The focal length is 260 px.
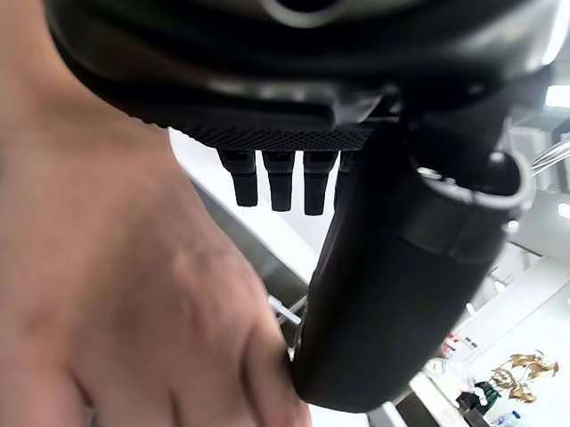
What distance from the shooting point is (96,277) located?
84 mm

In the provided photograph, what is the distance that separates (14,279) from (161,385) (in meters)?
0.052

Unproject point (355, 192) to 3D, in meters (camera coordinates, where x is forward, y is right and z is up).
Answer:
(0.052, 0.011, 0.007)

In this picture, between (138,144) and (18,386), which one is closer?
(18,386)

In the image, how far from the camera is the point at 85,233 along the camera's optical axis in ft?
0.283

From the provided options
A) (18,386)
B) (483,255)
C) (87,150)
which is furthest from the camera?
(87,150)

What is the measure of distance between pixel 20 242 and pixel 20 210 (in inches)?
0.41

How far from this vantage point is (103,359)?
7.7cm

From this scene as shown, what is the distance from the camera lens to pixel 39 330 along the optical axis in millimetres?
74

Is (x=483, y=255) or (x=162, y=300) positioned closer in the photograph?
(x=483, y=255)

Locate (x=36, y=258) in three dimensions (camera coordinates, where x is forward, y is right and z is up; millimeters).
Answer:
(79, -78, -10)

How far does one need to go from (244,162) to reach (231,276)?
0.168 ft

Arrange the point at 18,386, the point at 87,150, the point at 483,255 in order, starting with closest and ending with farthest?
the point at 483,255 < the point at 18,386 < the point at 87,150

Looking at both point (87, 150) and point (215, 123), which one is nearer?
point (215, 123)

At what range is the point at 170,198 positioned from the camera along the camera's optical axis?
99 millimetres

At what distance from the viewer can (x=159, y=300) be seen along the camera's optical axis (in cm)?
8.5

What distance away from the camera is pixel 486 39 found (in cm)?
3.7

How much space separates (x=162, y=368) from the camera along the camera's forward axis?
0.079m

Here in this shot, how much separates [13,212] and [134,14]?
0.268ft

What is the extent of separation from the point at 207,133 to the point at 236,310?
0.181ft

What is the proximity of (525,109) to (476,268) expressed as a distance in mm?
27

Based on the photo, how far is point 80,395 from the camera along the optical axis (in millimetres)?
74

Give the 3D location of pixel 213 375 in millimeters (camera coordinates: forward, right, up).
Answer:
(81, -26, -45)
